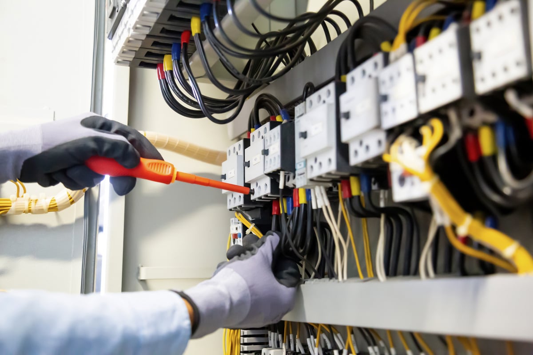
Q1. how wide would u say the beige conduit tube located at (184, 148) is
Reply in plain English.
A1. roughly 1.9 cm

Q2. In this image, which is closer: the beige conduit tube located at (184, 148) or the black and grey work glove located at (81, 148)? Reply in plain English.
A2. Closer: the black and grey work glove

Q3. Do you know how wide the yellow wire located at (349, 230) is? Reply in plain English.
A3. 0.3 cm, roughly.

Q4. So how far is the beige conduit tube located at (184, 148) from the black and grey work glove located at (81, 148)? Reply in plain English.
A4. Around 23.5 cm, point to point.

